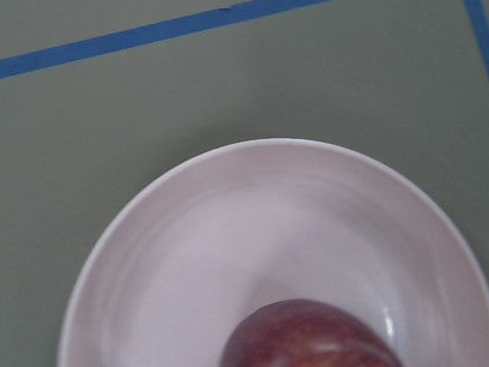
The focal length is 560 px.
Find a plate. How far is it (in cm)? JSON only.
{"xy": [259, 222], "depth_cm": 28.6}
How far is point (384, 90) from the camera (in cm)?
30.2
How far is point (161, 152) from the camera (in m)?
0.294
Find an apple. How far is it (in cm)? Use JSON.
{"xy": [296, 346], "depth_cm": 21.8}
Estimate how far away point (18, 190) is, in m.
0.289
